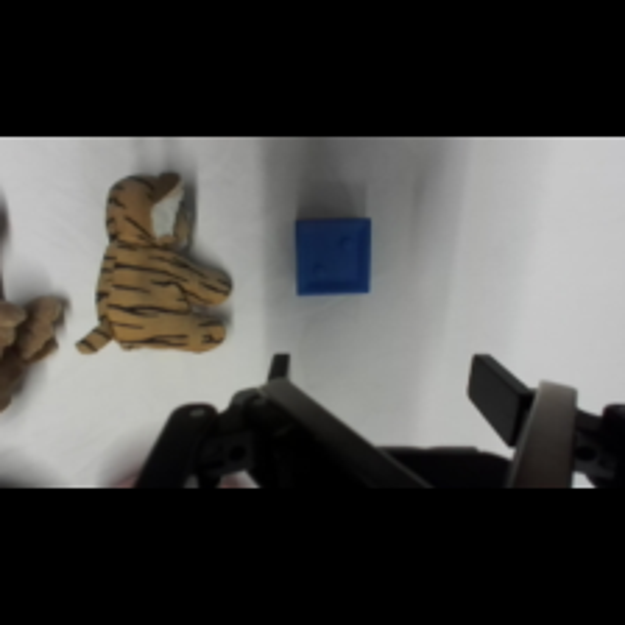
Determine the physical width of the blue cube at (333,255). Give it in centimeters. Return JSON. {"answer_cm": 5.2}
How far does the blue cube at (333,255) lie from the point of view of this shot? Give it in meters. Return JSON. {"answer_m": 0.251}
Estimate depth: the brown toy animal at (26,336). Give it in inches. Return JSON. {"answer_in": 10.8}
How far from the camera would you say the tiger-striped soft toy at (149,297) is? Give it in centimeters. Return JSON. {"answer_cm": 23.5}
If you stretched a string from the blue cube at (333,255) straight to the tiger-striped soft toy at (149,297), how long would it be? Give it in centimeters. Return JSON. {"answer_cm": 13.4}
